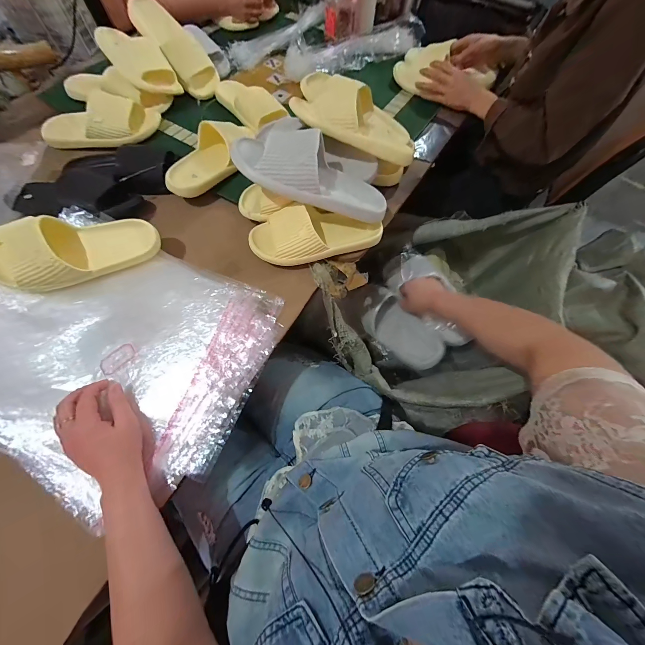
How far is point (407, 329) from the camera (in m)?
0.628
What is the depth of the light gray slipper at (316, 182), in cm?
49.4
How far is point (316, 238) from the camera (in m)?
0.494
